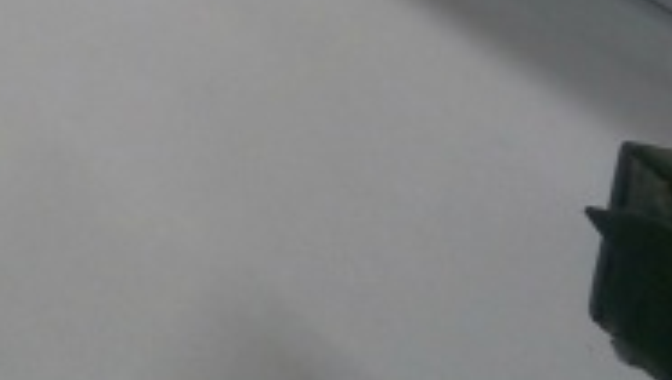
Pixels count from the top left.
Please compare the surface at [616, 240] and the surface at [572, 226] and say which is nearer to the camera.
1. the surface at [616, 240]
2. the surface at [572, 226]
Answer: 1. the surface at [616, 240]
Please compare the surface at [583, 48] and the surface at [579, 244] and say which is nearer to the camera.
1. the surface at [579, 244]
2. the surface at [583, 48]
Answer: 1. the surface at [579, 244]
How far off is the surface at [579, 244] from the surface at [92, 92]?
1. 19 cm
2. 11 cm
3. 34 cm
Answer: 2. 11 cm
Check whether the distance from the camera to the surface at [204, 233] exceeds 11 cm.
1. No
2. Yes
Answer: 2. Yes
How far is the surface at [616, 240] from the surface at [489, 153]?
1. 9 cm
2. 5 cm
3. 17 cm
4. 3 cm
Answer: 1. 9 cm
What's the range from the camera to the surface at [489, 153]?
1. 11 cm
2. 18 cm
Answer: 2. 18 cm
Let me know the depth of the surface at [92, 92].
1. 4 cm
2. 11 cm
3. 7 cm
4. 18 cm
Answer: 4. 18 cm
